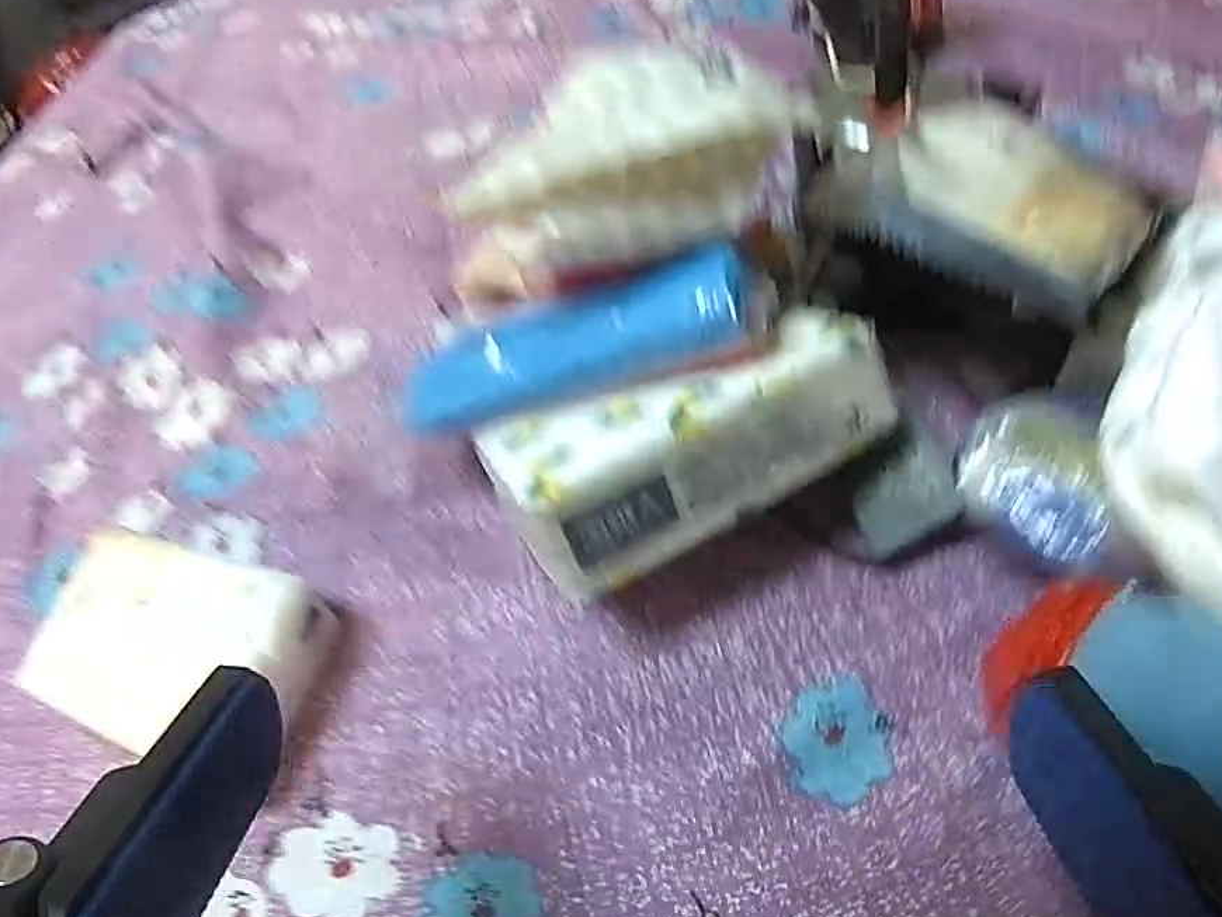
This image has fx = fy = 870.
Q1. Relative to the small white tissue pack @ (160,642), which way is the flowered tissue pack @ (694,445) in the photo: right or left?
A1. right

Q2. Does the blue pack @ (582,340) measure over 10 millimetres across? True or false?
A2. true

Q3. If the robot picked up the teal glove, would it need to carry it left or right to reach the small white tissue pack @ (160,642)?
A3. left

Q4. Answer right or left: where is the small white tissue pack @ (160,642) relative to the white towel @ (1214,389) in the photo?
A4. left

Q5. Vertical direction only, in the image: which way is the small white tissue pack @ (160,642) from the flowered tissue pack @ (694,445), up or down?
A5. down

Q6. Locate the small white tissue pack @ (160,642) first; is the blue pack @ (582,340) on its left or right side in the image?
A6. right

Q7. Which way must the teal glove move to reach the striped pouch, left or right?
A7. left

Q8. For the striped pouch to reach the white towel @ (1214,389), which vertical direction in the image does it need to move?
A8. down

